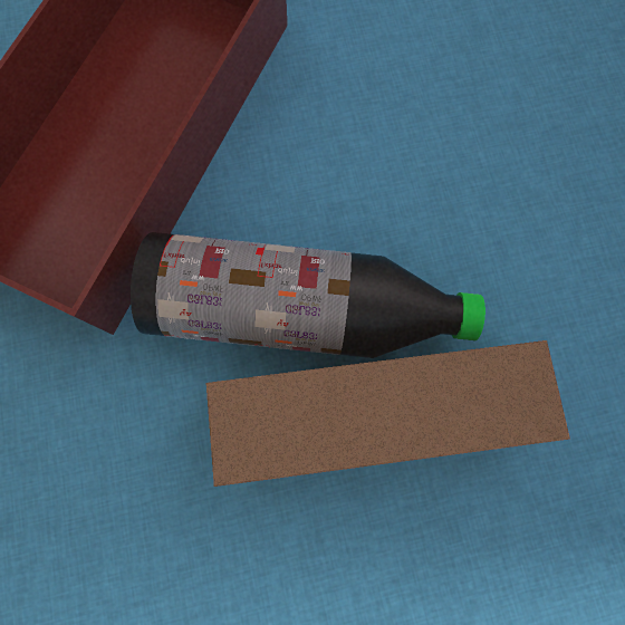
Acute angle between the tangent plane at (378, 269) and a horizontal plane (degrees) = 29
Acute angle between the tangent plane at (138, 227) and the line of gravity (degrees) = 0
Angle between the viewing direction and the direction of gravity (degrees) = 13
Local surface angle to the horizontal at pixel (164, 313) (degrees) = 45
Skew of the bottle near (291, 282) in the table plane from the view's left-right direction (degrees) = 6
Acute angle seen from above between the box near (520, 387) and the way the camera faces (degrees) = 80
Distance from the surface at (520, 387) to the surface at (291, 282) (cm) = 14.0
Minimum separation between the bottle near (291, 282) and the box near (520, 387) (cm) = 0.6
